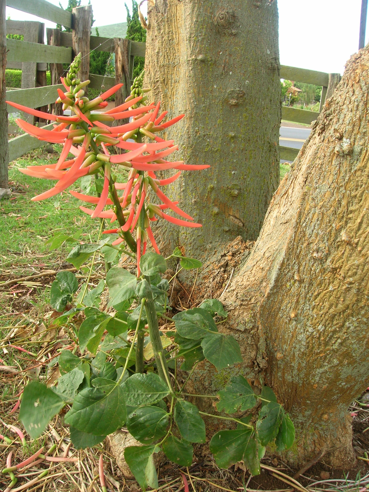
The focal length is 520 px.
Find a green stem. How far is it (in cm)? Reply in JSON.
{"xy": [155, 335], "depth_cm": 97.4}
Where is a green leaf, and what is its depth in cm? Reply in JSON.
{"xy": [98, 410], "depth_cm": 93.1}
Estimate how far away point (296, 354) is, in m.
1.03
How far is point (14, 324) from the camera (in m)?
1.24
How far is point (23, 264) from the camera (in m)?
1.41
